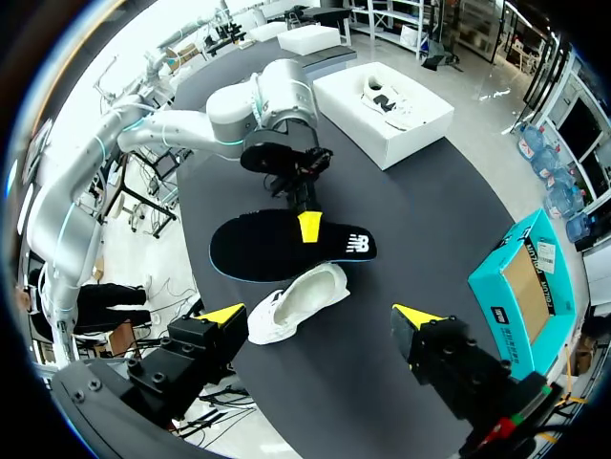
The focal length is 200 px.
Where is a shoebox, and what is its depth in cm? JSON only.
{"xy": [431, 110], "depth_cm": 49.4}
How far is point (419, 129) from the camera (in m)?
0.434
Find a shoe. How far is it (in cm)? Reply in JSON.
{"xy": [317, 289], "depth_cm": 41.8}
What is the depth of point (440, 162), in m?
0.529
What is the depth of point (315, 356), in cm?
43.5
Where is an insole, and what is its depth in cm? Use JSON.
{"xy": [255, 248], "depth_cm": 21.2}
